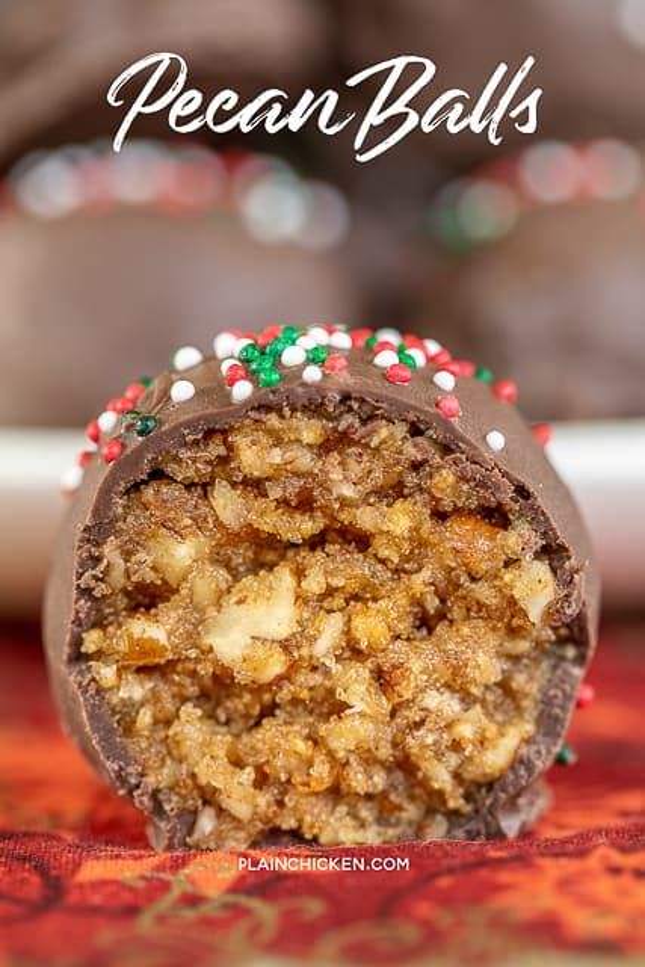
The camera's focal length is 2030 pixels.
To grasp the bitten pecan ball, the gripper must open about 0.031 m.
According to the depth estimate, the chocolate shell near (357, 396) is 0.113 m from the camera.
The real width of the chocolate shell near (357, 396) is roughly 0.030 m.
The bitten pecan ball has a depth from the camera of 0.118 m.
